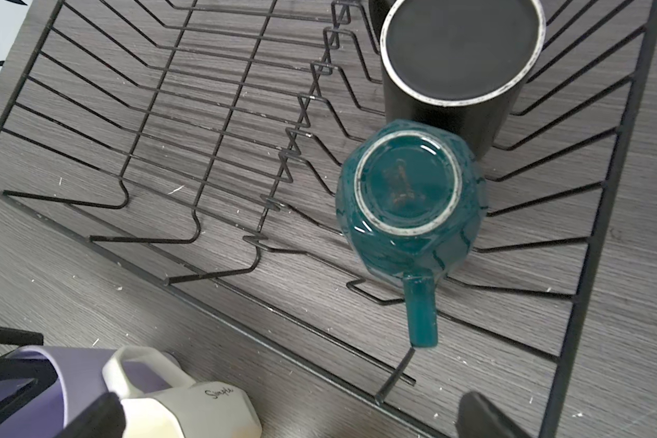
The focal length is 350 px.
Query: With the green mug at 410,191 as the destination, does the dish rack at 195,100 travel closer to the camera or farther from the camera?
Result: Closer
Query: Which way across the photo must the dish rack at 195,100 be dragged so that it reaches the green mug at 410,191? Answer right or left.
Result: Right
Query: Does going left move the gripper away from the black mug at 458,26?
Result: Yes
Query: Judging by depth from the camera, is the black mug at 458,26 farther or closer than the dish rack at 195,100?
Result: Closer
Query: On screen, must the dish rack at 195,100 move down or up to reach the green mug at 410,191?
Result: Down
Query: Against the black mug at 458,26, is the green mug at 410,191 down or up in the picture?
Result: Down
